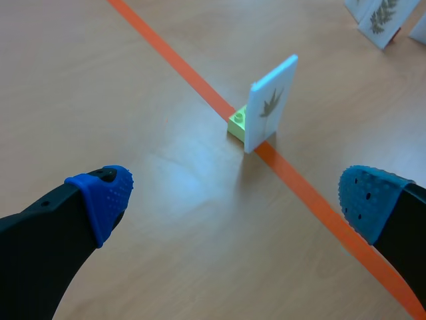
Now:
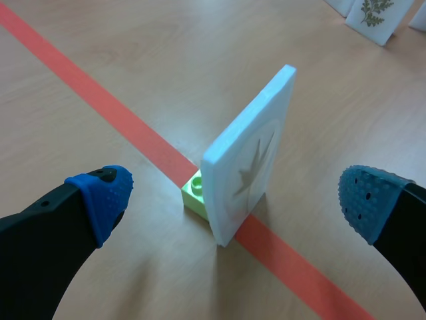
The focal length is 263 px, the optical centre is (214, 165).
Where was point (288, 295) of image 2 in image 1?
[280, 183]
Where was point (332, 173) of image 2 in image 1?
[320, 127]
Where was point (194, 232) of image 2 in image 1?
[231, 144]
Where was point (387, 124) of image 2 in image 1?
[365, 103]
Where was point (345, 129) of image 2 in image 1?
[335, 102]
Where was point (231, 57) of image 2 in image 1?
[266, 44]
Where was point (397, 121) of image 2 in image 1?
[373, 102]
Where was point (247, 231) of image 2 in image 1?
[262, 149]
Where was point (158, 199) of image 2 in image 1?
[211, 125]
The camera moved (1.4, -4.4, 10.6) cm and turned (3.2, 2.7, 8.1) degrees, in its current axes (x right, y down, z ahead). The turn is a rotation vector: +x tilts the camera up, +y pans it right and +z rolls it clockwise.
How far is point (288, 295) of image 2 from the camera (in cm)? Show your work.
Same point in image 1: (280, 183)
Lens distortion: small
Without the rotation = (280, 183) rotated by (-3.2, -2.7, -8.1) degrees = (270, 189)
Shift in y = 189 − 295 = -106 px
Pixels from centre = 189 − 165 = 24 px
Depth = (focal length × move down − pixels from centre × move ahead) ÷ shift = (263 × (-4.4) − 24 × 10.6) ÷ (-106) = (-1157.2 − 254.4) ÷ (-106) = -1411.6 ÷ (-106) = 13.3 cm
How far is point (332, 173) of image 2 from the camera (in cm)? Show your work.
Same point in image 1: (320, 127)
Lens distortion: small
Without the rotation = (320, 127) rotated by (-3.2, -2.7, -8.1) degrees = (300, 129)
Shift in y = 129 − 173 = -44 px
Pixels from centre = 129 − 165 = -36 px
Depth = (focal length × move down − pixels from centre × move ahead) ÷ shift = (263 × (-4.4) − (-36) × 10.6) ÷ (-44) = (-1157.2 − (-381.6)) ÷ (-44) = -775.6 ÷ (-44) = 17.6 cm
